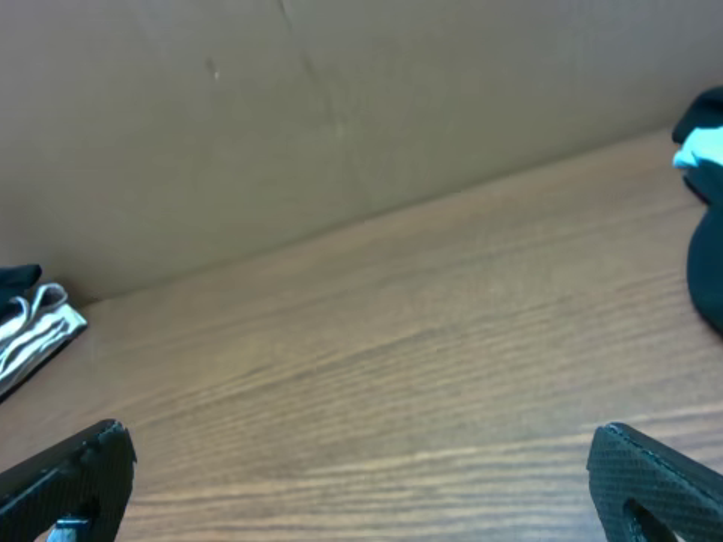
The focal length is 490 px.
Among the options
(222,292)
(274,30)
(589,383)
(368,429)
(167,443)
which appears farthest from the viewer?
(222,292)

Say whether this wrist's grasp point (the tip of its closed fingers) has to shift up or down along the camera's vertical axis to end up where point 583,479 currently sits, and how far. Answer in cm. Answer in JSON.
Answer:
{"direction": "down", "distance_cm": 7.3}

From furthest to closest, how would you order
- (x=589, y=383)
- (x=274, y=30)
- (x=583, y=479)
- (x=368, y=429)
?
(x=274, y=30)
(x=368, y=429)
(x=589, y=383)
(x=583, y=479)

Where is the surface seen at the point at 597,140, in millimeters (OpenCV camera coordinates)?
(272, -150, 560)

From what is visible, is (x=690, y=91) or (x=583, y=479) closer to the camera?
(x=583, y=479)

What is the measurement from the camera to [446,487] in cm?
27.6

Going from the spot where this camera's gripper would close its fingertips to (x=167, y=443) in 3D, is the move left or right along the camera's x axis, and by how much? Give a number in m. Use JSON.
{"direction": "left", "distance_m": 0.159}

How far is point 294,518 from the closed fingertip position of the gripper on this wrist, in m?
0.235

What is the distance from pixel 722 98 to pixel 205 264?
2.130ft

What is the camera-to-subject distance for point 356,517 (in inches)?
11.08

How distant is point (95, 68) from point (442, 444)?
540 mm

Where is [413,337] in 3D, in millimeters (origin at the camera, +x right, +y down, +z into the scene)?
(42, 55, 399)

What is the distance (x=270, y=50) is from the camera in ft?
1.705

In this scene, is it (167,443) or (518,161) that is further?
(518,161)

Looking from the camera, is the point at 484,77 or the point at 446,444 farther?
the point at 484,77

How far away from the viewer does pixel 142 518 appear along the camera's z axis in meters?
0.341

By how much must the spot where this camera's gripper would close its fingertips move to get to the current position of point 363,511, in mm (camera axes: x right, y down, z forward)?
(2, 105, 187)

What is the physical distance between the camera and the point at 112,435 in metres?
0.088

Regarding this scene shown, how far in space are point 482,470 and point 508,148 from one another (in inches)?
15.94

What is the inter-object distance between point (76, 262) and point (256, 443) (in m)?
0.517

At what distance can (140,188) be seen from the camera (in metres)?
0.633

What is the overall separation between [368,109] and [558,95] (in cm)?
20.9

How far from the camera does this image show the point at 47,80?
0.554 m

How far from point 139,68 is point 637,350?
0.554 metres

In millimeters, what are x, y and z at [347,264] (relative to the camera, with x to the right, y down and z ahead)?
(-16, -8, 553)

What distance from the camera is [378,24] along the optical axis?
50.0cm

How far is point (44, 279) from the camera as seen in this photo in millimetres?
746
